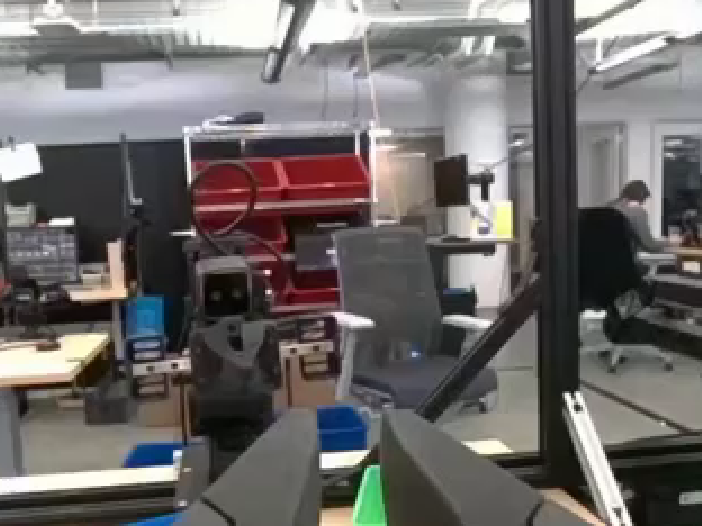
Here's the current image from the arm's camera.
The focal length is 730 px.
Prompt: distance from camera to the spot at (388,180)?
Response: Approx. 4.62 meters.

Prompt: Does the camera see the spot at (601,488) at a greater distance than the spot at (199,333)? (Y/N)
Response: Y.

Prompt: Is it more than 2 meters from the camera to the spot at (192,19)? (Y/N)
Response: Y.

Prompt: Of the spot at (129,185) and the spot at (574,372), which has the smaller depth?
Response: The spot at (574,372).

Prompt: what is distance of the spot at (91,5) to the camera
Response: Approx. 4.39 meters.

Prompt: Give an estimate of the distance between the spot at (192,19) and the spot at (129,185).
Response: Approx. 1.13 meters.

